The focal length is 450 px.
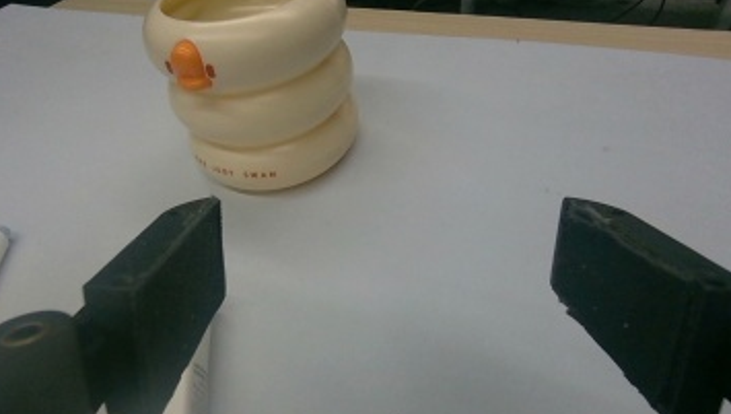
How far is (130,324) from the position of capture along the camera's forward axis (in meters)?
0.063

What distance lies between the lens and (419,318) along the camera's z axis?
19.1cm

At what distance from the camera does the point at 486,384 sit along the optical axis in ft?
0.555

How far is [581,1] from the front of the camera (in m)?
1.743

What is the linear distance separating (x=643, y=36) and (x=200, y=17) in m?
0.348

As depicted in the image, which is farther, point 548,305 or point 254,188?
point 254,188

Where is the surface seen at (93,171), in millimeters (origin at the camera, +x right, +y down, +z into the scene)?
(-177, -23, 281)

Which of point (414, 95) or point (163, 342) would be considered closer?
point (163, 342)

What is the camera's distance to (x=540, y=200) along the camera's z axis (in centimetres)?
23.0

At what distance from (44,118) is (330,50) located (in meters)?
0.260

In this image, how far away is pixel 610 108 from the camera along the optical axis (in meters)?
0.278

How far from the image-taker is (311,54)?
20.6 cm

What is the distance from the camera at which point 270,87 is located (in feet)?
0.678

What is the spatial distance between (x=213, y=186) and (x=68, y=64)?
0.858ft

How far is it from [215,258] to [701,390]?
8.4 cm

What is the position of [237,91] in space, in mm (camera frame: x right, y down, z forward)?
(-59, -53, 202)

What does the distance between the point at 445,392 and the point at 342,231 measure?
0.092 m

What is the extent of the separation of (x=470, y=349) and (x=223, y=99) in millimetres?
155

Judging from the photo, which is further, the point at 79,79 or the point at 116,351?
the point at 79,79

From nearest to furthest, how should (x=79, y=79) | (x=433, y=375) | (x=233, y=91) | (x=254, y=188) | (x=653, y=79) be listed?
(x=433, y=375) → (x=233, y=91) → (x=254, y=188) → (x=653, y=79) → (x=79, y=79)

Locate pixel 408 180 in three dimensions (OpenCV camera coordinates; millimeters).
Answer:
(24, -15, 251)

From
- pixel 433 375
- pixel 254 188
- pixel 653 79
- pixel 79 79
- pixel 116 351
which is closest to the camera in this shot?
pixel 116 351

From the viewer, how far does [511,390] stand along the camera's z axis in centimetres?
16.7
